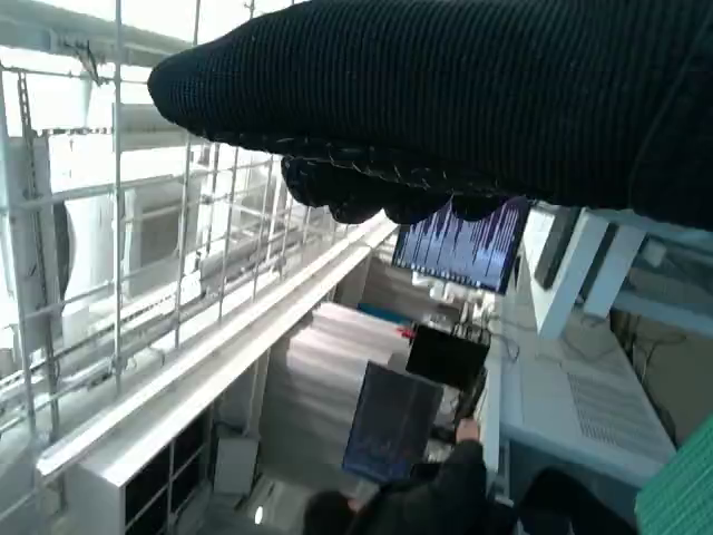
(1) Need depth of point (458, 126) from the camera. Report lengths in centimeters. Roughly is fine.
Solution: around 6 centimeters
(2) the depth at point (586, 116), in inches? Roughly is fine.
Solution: around 2 inches
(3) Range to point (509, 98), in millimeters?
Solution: around 56 millimeters
